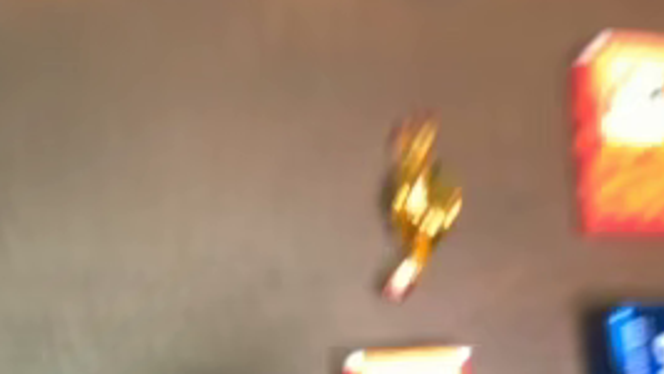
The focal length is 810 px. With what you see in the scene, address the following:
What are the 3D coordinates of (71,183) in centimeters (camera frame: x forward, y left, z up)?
(25.4, 8.1, 0.1)

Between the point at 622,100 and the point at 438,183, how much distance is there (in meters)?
0.072

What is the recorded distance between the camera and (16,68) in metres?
0.260

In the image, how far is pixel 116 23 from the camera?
0.268 meters

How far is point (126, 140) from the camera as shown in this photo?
0.259 metres

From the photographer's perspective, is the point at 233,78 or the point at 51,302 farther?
the point at 233,78

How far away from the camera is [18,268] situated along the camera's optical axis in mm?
245

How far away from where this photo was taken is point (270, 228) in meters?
0.260

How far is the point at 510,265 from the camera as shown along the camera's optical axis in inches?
10.56

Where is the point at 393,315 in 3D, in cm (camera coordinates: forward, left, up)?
(25.8, -2.0, -4.2)

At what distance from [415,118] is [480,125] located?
0.023 m

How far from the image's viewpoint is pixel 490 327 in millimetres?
262

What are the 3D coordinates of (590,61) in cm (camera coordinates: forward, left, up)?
(28.1, -8.9, 4.3)

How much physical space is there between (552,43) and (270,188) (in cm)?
11.5

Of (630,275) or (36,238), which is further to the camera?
(630,275)

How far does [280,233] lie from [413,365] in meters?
0.059

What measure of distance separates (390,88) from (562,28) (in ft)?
0.226

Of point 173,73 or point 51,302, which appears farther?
point 173,73

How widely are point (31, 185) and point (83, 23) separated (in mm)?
56

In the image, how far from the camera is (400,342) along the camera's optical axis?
0.842 ft

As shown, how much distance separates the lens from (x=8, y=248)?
0.807 feet
